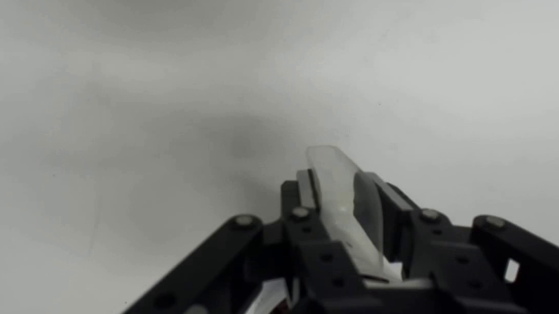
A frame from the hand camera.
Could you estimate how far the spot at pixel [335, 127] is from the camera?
Around 26 cm
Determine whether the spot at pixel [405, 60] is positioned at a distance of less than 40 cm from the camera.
Yes
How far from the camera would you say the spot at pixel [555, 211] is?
Around 29 cm
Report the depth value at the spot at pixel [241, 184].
Around 26 cm
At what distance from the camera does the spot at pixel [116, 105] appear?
Around 25 cm
